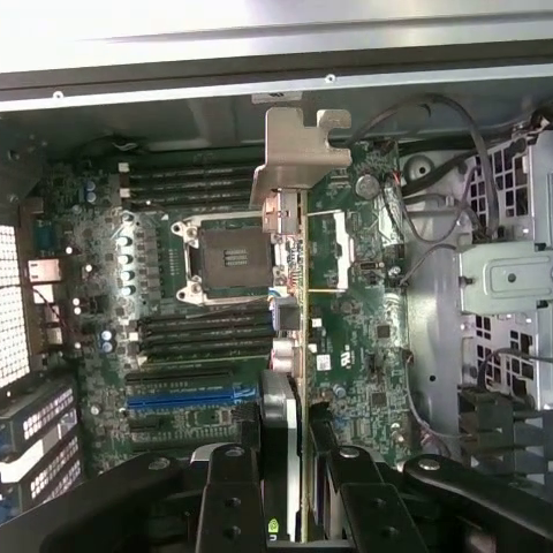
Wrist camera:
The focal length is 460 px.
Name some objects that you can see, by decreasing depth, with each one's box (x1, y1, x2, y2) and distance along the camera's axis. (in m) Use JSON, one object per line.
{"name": "black cable", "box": [401, 150, 476, 197], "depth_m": 0.394}
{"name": "black memory slot", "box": [149, 342, 271, 366], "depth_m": 0.383}
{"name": "blue expansion slot", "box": [127, 388, 256, 410], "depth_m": 0.382}
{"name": "black memory slot", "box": [141, 326, 275, 350], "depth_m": 0.382}
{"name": "black memory slot", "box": [142, 335, 272, 356], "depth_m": 0.382}
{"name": "black memory slot", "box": [137, 305, 272, 335], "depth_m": 0.381}
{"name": "CPU socket", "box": [171, 212, 280, 305], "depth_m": 0.379}
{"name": "green motherboard", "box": [33, 144, 411, 475], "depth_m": 0.379}
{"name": "black memory slot", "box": [130, 188, 250, 210], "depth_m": 0.378}
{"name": "black memory slot", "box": [130, 176, 252, 197], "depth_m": 0.377}
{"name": "black memory slot", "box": [129, 164, 257, 182], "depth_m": 0.376}

